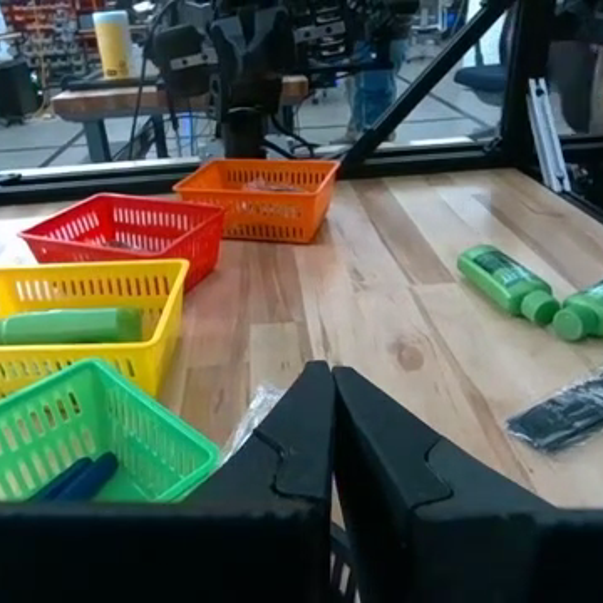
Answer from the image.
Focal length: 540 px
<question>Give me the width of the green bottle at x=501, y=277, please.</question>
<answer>Approximately 4.4 centimetres.</answer>
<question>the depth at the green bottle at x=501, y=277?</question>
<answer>It's about 48.5 centimetres away.</answer>
